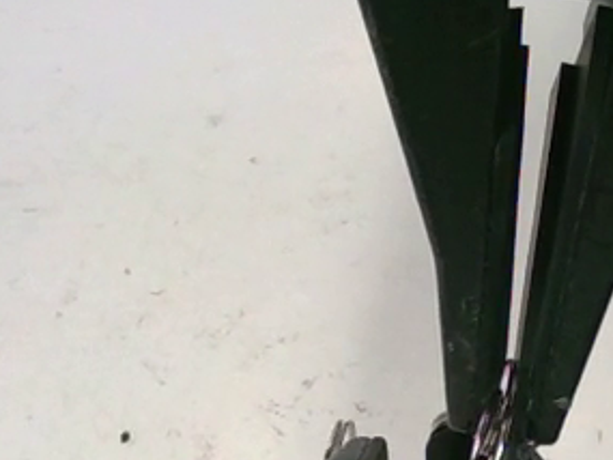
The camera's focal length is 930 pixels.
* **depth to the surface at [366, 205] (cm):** 57
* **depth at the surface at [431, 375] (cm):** 47
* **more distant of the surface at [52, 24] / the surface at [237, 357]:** surface at [52, 24]
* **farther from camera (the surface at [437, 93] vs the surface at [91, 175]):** surface at [91, 175]
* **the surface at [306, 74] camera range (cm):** 67
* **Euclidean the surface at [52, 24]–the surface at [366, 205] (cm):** 36
